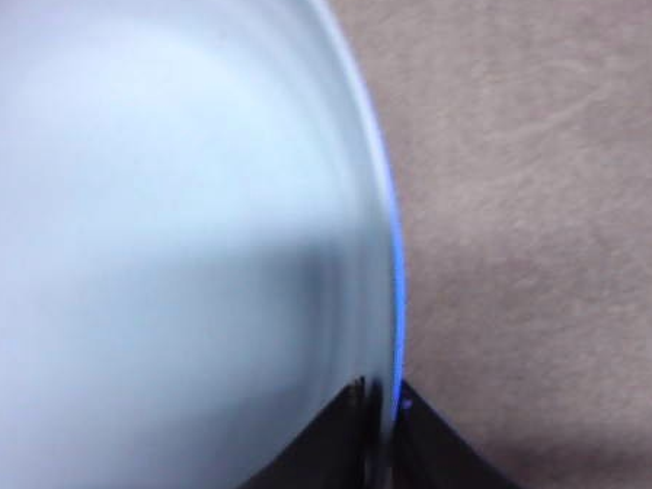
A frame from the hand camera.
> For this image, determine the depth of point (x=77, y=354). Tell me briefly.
Its depth is about 7.3 in.
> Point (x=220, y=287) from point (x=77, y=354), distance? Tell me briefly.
Roughly 1.7 in.
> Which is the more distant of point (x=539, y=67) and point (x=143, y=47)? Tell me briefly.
Point (x=539, y=67) is the more distant one.
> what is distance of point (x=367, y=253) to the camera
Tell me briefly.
Roughly 6.4 in from the viewpoint.
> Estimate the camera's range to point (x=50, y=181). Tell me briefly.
The depth is 7.7 in.
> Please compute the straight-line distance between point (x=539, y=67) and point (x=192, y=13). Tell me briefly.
Somewhere around 5.6 in.
